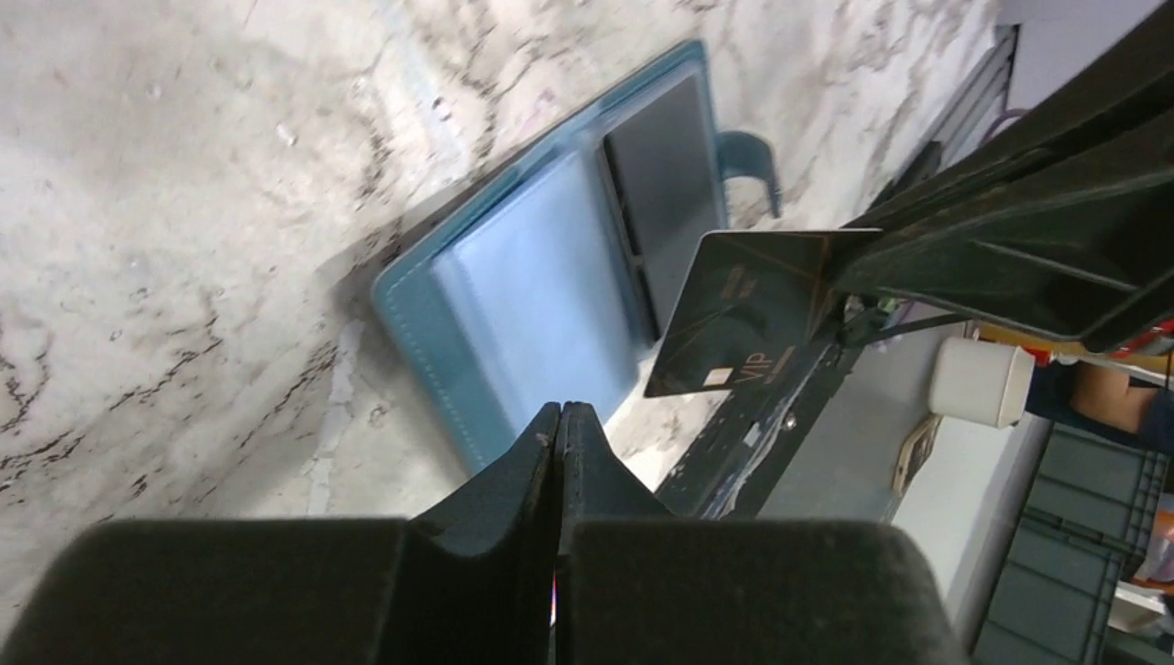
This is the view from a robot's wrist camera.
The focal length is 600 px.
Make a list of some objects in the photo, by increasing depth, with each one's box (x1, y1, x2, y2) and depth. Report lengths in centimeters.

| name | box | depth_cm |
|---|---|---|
| white plastic container | [929, 338, 1034, 428] | 71.8 |
| green plastic crate | [972, 518, 1123, 665] | 197.8 |
| green plastic crate | [1024, 425, 1168, 576] | 216.2 |

